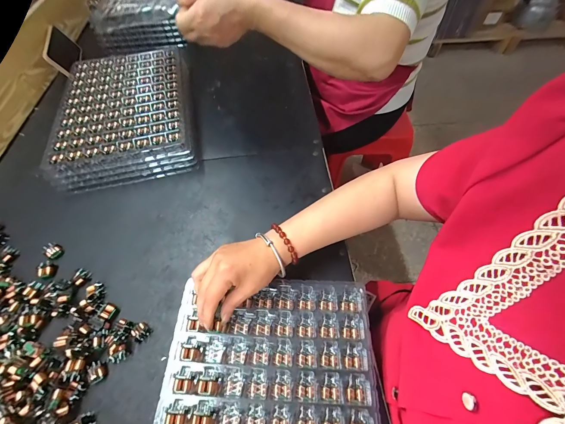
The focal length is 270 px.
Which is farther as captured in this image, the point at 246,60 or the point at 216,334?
the point at 246,60

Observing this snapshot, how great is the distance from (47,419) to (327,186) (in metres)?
0.464

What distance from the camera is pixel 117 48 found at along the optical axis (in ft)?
2.560

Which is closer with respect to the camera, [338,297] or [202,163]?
[338,297]

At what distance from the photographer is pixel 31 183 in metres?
0.531

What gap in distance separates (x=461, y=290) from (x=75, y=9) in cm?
110.3

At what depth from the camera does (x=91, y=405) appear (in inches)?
12.81

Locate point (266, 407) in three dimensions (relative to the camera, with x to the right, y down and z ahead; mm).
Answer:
(-17, 217, 305)

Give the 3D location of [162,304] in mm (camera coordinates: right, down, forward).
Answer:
(-170, 131, 388)

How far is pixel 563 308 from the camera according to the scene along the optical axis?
0.168 meters

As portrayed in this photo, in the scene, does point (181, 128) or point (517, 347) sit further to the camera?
point (181, 128)

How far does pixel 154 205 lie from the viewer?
0.487 meters

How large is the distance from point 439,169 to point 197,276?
0.299 meters

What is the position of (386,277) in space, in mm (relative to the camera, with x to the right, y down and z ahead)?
(423, 265, 1115)

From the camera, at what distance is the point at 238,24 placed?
1.460 ft

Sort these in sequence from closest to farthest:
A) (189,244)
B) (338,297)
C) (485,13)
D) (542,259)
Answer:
(542,259), (338,297), (189,244), (485,13)

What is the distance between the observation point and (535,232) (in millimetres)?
186

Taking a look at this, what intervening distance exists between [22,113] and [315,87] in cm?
69.6

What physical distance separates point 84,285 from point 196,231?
174 mm

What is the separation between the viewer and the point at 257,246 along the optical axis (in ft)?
1.104

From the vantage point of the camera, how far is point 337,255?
1.371 feet

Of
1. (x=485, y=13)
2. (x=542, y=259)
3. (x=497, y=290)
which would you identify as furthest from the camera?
(x=485, y=13)

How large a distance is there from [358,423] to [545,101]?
0.337 metres
